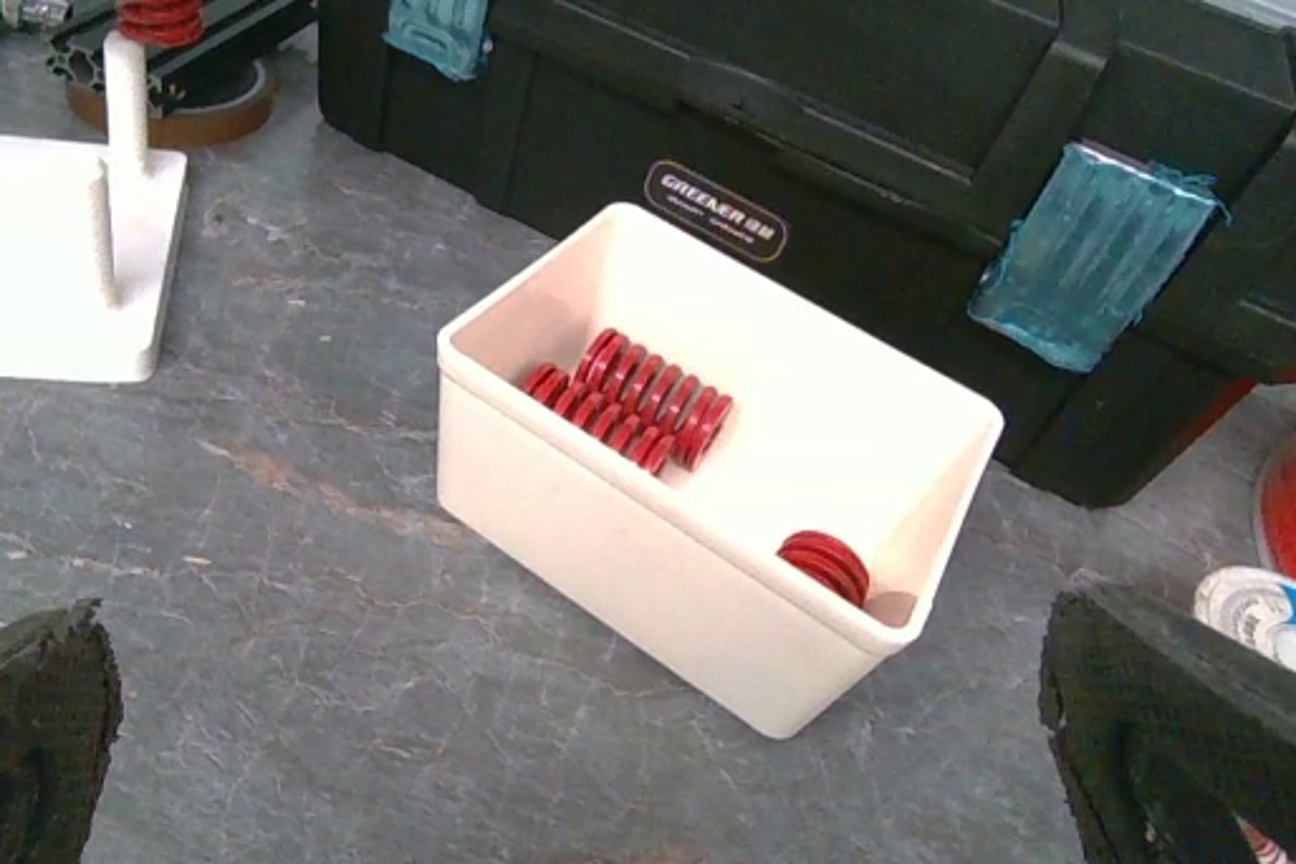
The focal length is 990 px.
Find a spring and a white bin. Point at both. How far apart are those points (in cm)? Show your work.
Spring: at (832, 549), depth ~ 29.6 cm
White bin: at (847, 440), depth ~ 33.0 cm
Offset across the image ~ 3.2 cm
Depth offset = 33.0 - 29.6 = 3.4 cm
Straight-line distance = sqrt(offset across the image**2 + depth offset**2) = sqrt(3.2**2 + 3.4**2) = 4.7 cm
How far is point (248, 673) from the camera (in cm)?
26.1
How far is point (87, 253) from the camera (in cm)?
31.3
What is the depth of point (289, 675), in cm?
26.3
